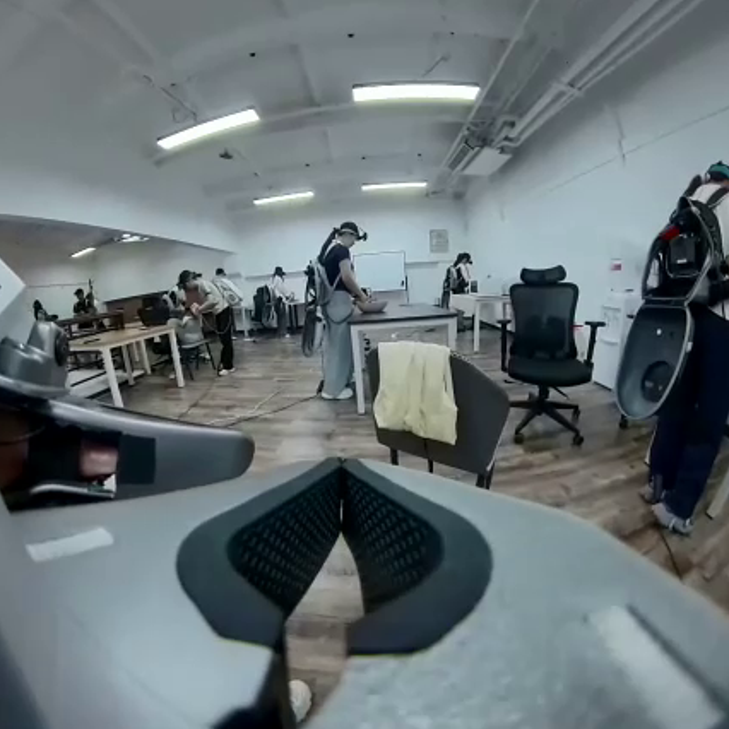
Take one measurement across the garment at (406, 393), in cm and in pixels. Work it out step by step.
Real size: about 18.3 cm
Edge pixels: (377, 393), (452, 393)
Apparent size = 452 - 377 = 75 px
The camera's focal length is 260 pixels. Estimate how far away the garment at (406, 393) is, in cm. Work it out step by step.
Depth = focal length * real size / apparent size = 260 * 18.3 / 75 = 63.4 cm
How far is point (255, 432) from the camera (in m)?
1.726
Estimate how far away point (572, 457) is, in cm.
107.9
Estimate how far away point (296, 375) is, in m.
2.921
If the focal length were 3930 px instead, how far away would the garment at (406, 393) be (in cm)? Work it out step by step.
Depth = focal length * real size / apparent size = 3930 * 18.3 / 75 = 958.9 cm
